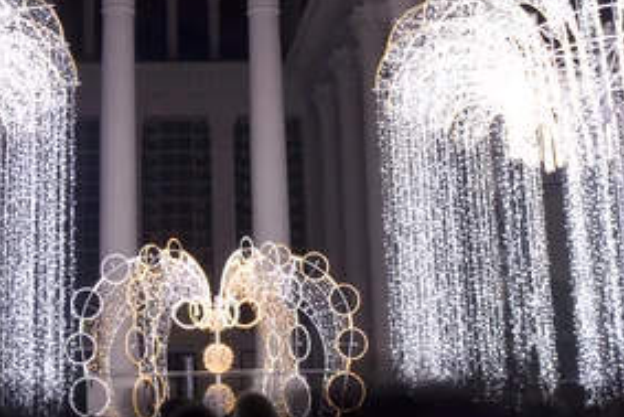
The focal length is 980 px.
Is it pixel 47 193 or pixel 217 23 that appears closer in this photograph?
pixel 47 193

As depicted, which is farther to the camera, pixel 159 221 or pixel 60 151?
pixel 159 221

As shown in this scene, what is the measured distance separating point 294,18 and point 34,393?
23.2m

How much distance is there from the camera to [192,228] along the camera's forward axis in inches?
1501

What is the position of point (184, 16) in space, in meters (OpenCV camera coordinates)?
(-5.31, -7.97, 40.18)

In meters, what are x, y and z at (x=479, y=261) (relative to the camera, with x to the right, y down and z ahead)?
(4.10, 1.30, 24.70)

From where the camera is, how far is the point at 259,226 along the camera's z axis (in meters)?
25.5

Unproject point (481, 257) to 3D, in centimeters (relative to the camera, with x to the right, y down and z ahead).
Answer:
(415, 119, 2466)

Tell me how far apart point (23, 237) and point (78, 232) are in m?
14.4

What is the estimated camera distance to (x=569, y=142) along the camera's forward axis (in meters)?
17.3

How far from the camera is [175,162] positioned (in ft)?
127

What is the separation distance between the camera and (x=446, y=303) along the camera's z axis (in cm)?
2425

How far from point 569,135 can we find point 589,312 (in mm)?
4207

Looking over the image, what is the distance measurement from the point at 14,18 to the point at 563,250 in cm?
2596

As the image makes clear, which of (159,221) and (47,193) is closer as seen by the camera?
(47,193)

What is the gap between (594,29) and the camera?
18357 mm

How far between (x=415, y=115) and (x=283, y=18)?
1729 cm

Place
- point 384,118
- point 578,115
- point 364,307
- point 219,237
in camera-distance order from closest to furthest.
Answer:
point 578,115 < point 384,118 < point 364,307 < point 219,237

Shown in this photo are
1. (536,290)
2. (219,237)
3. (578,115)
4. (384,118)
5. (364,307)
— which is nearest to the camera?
(578,115)

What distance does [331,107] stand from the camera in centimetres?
3576

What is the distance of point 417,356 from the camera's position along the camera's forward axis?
2391 centimetres

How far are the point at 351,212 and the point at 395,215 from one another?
6924 mm

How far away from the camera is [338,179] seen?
3488cm
